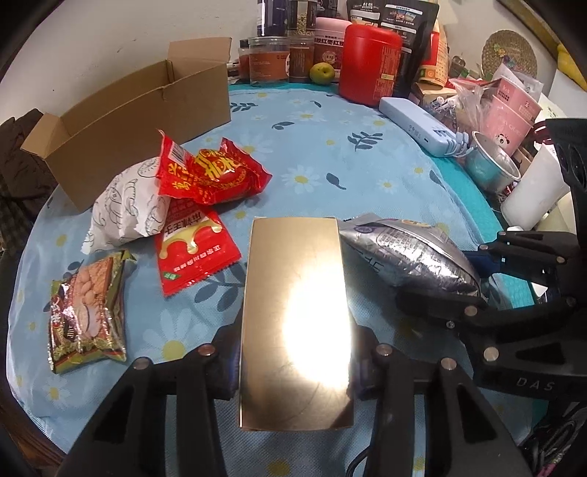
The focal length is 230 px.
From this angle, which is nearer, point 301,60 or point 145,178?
point 145,178

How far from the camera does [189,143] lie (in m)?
0.23

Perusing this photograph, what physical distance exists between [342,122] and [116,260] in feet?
0.96

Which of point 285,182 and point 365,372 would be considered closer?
point 365,372

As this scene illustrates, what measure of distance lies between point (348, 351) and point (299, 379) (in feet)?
0.07

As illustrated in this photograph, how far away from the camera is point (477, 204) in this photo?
194mm

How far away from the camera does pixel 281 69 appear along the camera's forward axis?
33.1 cm

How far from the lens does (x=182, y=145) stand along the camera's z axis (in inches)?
8.94

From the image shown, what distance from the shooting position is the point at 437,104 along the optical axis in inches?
9.97

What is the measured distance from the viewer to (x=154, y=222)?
0.13m

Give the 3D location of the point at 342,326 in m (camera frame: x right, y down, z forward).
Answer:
(0.021, 0.033, 0.090)

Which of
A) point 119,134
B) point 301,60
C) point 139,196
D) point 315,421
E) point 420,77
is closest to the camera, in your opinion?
point 315,421

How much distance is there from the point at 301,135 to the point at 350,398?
0.25 meters

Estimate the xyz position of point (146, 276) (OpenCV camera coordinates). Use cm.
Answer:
(-10.7, 2.1, 13.9)

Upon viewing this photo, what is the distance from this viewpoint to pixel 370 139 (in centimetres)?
23.5

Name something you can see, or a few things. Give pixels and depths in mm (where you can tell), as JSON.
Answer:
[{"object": "metal cup", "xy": [492, 165]}, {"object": "pale blue power strip", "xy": [418, 128], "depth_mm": 247}, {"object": "shiny gold box", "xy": [293, 323], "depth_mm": 90}, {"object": "red tin", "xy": [368, 69], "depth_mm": 262}, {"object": "peanut pack", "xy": [87, 312]}, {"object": "green fruit", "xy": [322, 73], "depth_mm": 350}]

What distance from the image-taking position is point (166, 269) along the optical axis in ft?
0.45

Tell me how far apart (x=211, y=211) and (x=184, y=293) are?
0.217 feet
